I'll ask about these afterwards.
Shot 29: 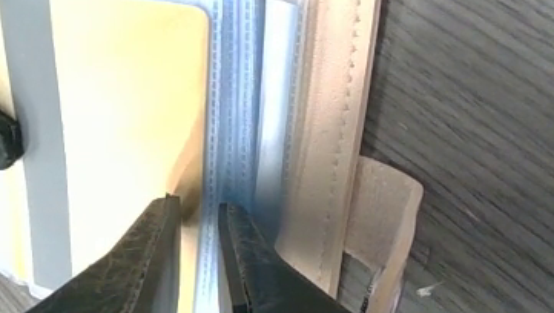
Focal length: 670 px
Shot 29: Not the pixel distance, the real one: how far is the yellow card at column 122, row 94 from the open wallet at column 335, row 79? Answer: Roughly 1.9 inches in a straight line.
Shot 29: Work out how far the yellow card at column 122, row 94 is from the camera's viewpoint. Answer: The depth is 5.9 inches.
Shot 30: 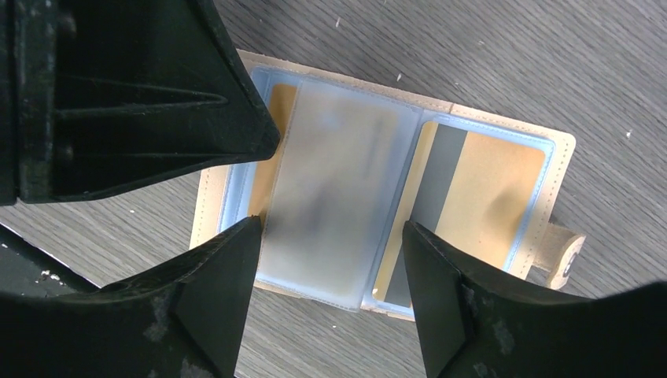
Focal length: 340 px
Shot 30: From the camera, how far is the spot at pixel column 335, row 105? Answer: 5.8 inches, roughly.
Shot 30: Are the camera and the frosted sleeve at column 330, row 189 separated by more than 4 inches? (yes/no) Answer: Yes
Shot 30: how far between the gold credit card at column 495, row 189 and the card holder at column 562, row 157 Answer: They're about 1.3 inches apart.
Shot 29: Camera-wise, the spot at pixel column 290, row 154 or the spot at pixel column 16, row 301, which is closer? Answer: Pretty sure it's the spot at pixel column 290, row 154.
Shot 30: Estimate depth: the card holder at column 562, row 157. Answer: I'd say 5.9 inches.
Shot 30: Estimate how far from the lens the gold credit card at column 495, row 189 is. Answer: That's 6.0 inches.
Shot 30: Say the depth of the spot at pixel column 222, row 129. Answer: Approximately 4.3 inches.
